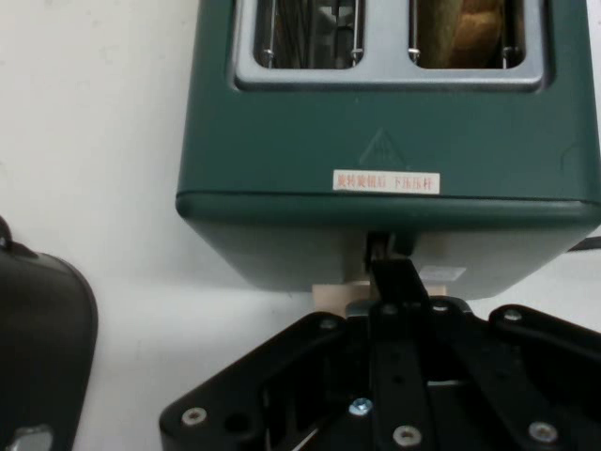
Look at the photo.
- In this picture, how far from the camera is the spot at pixel x=1, y=241? No need to be exact.
- ~27 centimeters
- The spot at pixel x=461, y=94: less than 10 centimeters from camera? (Y/N)
- N
- distance camera the spot at pixel x=562, y=274
No need to be exact.
- ~31 centimeters
